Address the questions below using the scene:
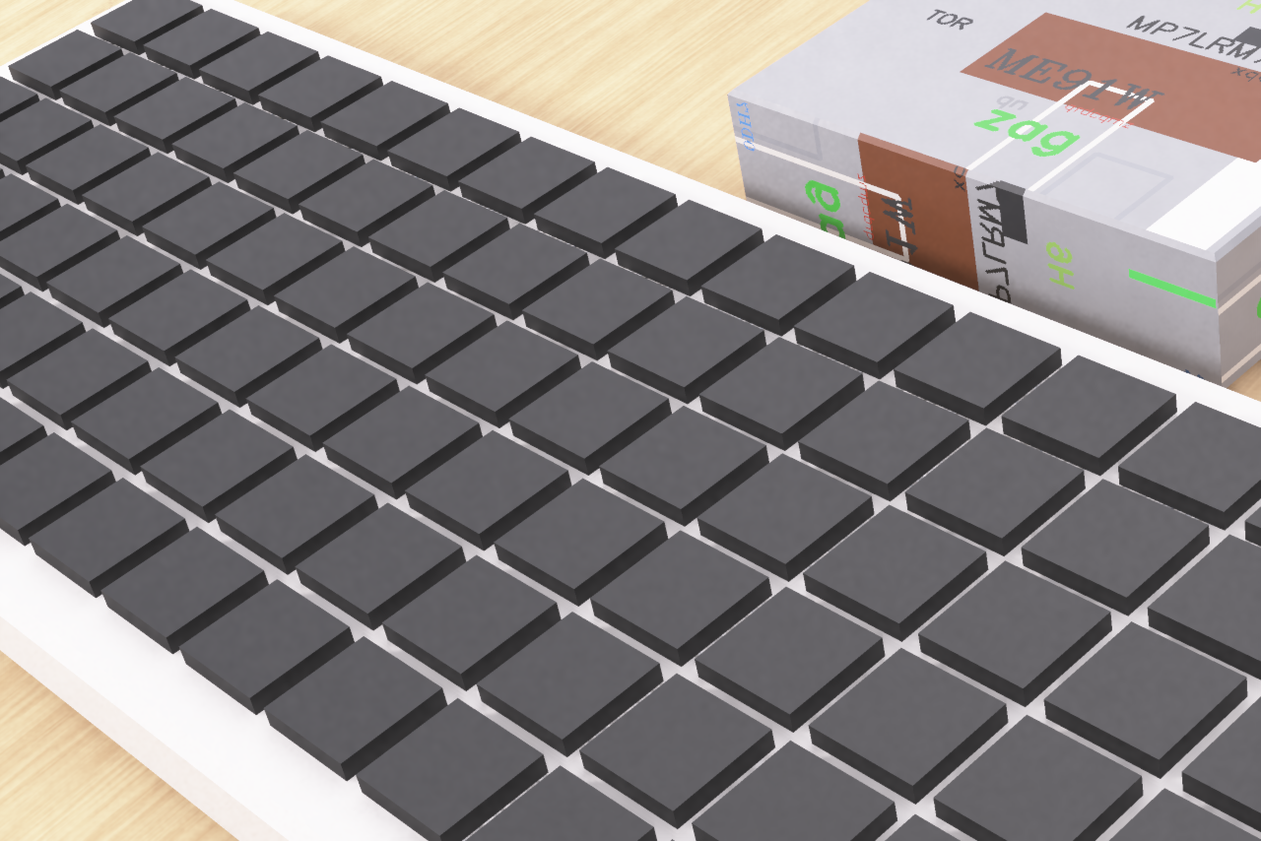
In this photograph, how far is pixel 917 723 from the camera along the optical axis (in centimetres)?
27.5

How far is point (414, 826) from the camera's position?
279 mm

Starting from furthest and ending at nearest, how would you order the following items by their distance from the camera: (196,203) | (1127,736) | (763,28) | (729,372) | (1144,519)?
(763,28) → (196,203) → (729,372) → (1144,519) → (1127,736)

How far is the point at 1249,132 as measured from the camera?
348 mm

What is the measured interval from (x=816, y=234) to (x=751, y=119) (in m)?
0.03

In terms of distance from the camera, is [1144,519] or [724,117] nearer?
[1144,519]

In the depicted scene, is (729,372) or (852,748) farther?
(729,372)

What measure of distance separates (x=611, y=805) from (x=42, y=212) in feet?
0.61

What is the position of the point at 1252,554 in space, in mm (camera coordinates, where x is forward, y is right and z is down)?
(287, 74, 16)

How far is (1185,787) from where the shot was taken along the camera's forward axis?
262mm

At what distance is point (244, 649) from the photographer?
30.7cm

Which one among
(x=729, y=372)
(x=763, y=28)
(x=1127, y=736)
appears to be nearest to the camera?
(x=1127, y=736)

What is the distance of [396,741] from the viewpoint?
292mm

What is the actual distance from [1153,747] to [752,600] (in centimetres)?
5.6

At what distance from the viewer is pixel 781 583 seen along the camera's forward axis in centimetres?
30.3

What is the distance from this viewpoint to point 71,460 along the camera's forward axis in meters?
0.35

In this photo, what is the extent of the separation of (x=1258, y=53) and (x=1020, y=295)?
0.05m

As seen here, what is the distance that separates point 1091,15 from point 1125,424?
0.10 meters

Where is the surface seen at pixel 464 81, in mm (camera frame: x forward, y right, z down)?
(456, -31, -64)

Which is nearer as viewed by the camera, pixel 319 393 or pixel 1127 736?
pixel 1127 736

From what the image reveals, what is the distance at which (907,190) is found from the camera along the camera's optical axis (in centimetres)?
36.6

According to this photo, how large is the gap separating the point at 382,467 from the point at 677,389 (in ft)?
0.14

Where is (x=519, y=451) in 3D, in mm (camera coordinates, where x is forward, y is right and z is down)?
(330, -15, 4)
